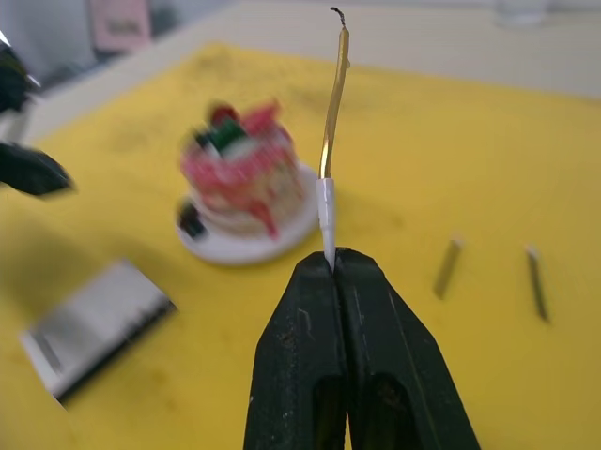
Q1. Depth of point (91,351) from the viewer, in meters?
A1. 0.227 meters.

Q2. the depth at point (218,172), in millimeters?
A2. 238 millimeters.

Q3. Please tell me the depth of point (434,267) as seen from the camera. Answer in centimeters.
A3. 23.6 centimeters.

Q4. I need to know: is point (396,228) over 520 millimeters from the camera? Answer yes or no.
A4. No.

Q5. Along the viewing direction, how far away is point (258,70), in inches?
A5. 19.8 inches.

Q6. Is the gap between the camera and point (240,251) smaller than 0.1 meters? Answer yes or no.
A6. No.

